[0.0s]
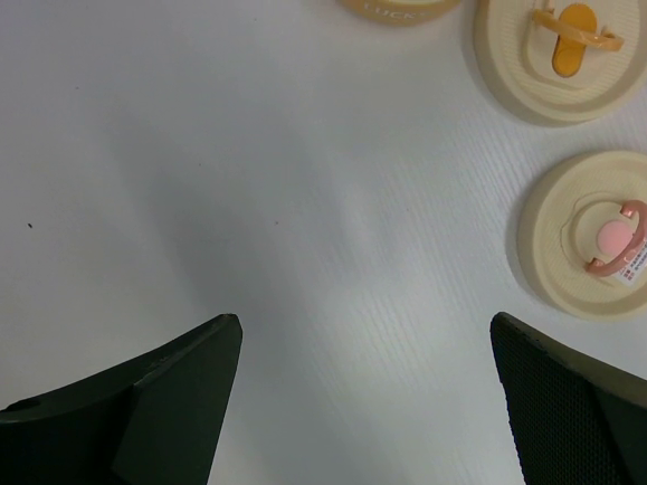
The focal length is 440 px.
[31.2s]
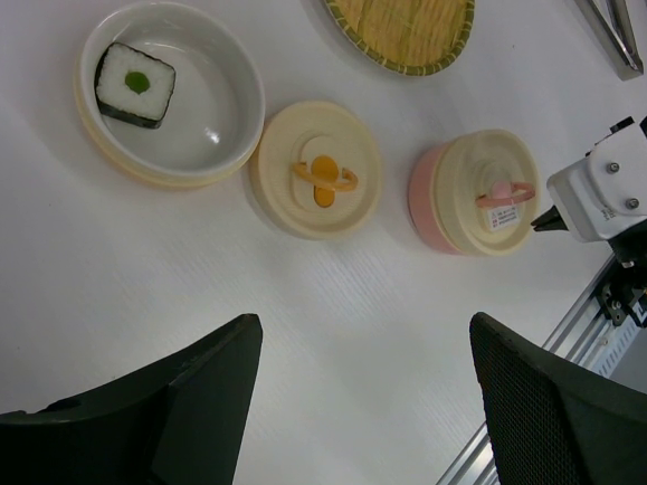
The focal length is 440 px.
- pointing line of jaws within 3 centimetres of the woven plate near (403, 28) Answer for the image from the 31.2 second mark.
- No
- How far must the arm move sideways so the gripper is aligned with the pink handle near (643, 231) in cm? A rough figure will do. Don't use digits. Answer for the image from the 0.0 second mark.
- Seventeen centimetres right
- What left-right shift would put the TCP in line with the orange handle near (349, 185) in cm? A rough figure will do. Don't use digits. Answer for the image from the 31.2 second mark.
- One centimetre left
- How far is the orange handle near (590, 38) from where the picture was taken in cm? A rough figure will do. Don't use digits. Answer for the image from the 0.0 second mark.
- Twenty-four centimetres
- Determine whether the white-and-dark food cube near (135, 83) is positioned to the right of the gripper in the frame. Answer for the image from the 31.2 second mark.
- No
